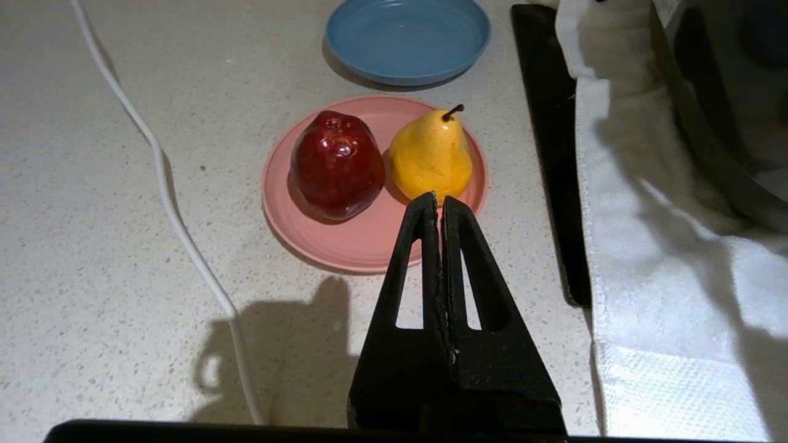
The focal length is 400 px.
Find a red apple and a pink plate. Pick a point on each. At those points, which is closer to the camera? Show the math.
Red apple: at (337, 170), depth ≈ 26.4 cm
Pink plate: at (348, 245), depth ≈ 30.2 cm
Depths: 26.4 < 30.2
Closer to the camera: red apple
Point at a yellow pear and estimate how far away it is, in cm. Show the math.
Location: (428, 152)
Edge pixels: (390, 163), (468, 152)
Span in the image = √((468 - 390)² + (163 - 152)²) = 79 px
Physical span ≈ 5.8 cm
Depth = focal length × physical span / span in the image = 400 × 5.8 / 79 = 29.4 cm
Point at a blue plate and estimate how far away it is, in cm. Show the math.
Location: (406, 42)
Edge pixels: (327, 43), (487, 43)
Span in the image = 487 - 327 = 160 px
Physical span ≈ 17.4 cm
Depth = focal length × physical span / span in the image = 400 × 17.4 / 160 = 43.5 cm
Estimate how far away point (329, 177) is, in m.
0.266
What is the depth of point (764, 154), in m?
0.268
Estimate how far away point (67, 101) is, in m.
0.392
